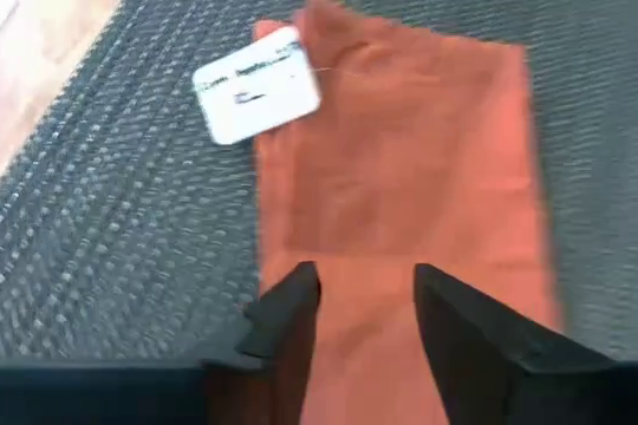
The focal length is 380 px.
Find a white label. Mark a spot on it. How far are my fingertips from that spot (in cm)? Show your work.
Where the fingertips would meet: pixel (364, 283), depth ≈ 11.0 cm
White label: pixel (256, 87), depth ≈ 17.5 cm
Ahead = object depth − fingertip depth = 17.5 − 11.0 = 6.5 cm
Right of the fingertips ≈ -4.3 cm
Down from the fingertips ≈ -7.8 cm
Straight-line distance = √(ahead² + right² + down²) = √(6.5² + (-4.3)² + (-7.8)²) = 11.0 cm
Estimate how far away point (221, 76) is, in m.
0.172
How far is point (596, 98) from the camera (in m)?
0.212
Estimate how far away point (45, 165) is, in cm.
15.9
